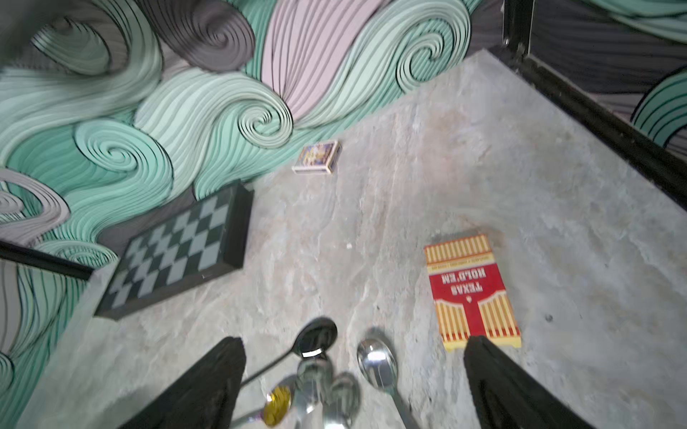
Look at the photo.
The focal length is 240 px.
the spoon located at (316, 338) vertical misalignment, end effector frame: 173mm down
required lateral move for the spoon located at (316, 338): Left
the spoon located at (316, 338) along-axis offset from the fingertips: 136mm
